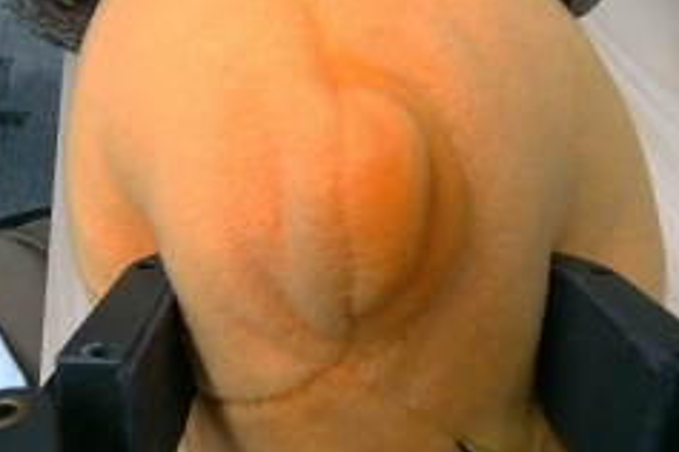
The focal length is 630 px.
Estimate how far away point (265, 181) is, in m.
0.073
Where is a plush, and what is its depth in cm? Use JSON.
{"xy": [350, 138], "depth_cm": 7.1}
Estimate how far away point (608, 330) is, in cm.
7.7
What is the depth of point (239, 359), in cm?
8.0
